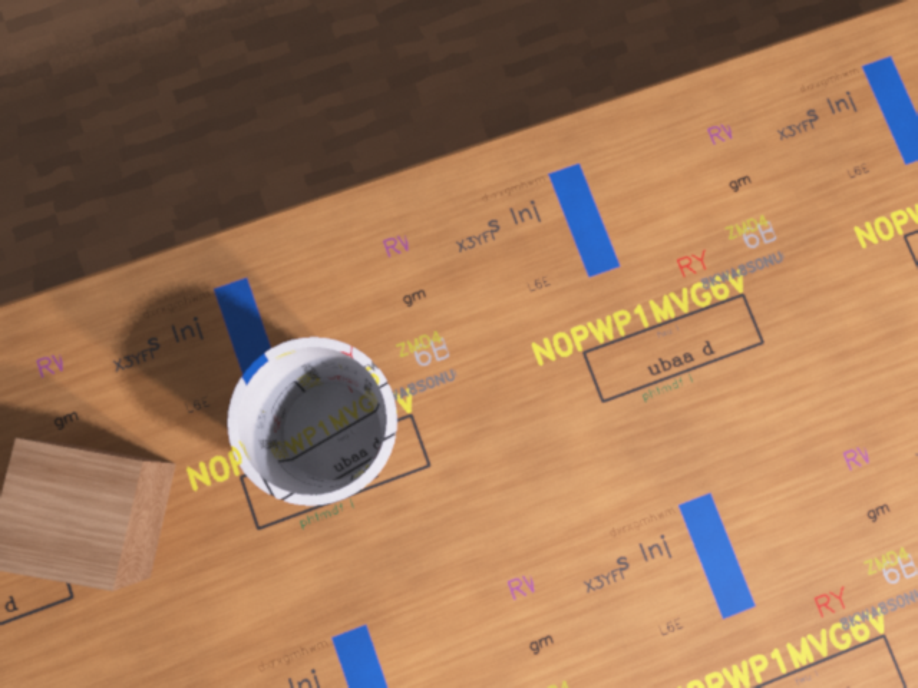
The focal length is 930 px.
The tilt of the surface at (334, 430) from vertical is 90 deg.
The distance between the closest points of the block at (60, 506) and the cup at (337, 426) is 1.6 inches.
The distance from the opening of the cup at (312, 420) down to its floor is 2.8 inches.
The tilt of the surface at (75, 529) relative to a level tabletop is 0 deg.
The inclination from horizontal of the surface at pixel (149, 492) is 90 deg.
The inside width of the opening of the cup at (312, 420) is 2.0 inches.
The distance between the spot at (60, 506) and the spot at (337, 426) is 4.4 inches.
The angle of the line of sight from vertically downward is 9 deg.
